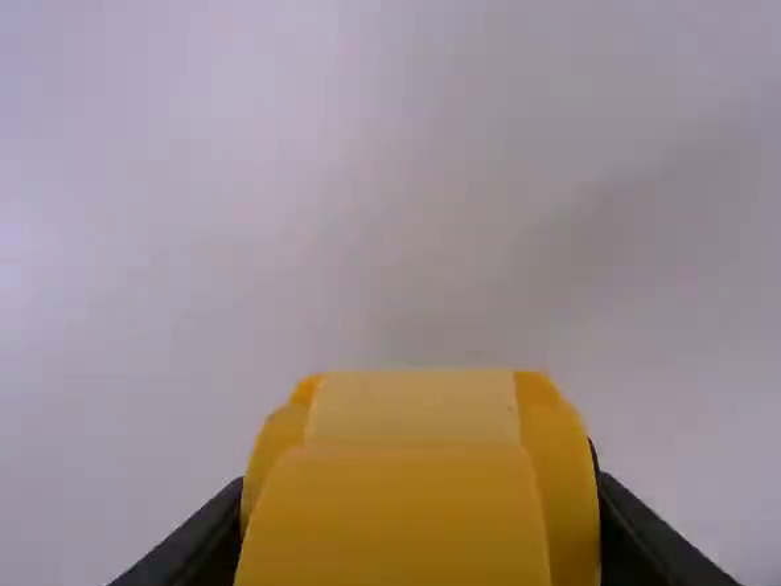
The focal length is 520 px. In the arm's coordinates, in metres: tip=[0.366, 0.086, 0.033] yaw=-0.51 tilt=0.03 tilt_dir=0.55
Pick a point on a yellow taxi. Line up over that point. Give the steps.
Yellow taxi: pixel (397, 520)
Where the gripper would land: (424, 337)
Offset right in the image ≈ -0.004 m
Offset up in the image ≈ 0.025 m, ignoring height (the point only appears below the landing spot because of the viewpoint)
Image right, in the arm's axes = (cos(yaw), sin(yaw)) = (cos(-0.51), sin(-0.51)) = (0.873, -0.488)
Image up, in the arm's axes = (-sin(yaw), cos(yaw)) = (0.488, 0.873)
Move = offset right × image right + offset up × image up = -0.004 × (0.873, -0.488) + 0.025 × (0.488, 0.873) = (0.009, 0.024) m
Target = tip + move = (0.366, 0.086) + (0.009, 0.024) = (0.375, 0.110) m
Length of the move = √(0.009² + 0.024²) = 0.026 m
Lined up before the move (within 0.02 m)? 0.026 ≥ 0.02, so no
